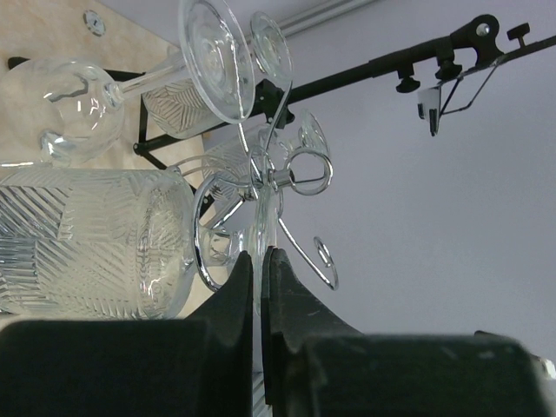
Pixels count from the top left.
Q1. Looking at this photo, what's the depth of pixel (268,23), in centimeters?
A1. 28.3 cm

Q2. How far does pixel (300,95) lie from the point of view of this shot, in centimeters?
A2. 49.0 cm

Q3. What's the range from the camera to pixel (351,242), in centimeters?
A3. 76.9 cm

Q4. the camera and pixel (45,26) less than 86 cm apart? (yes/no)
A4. yes

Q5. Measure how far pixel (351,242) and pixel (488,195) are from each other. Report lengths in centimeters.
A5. 26.1 cm

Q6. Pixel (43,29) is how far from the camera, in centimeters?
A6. 49.6 cm

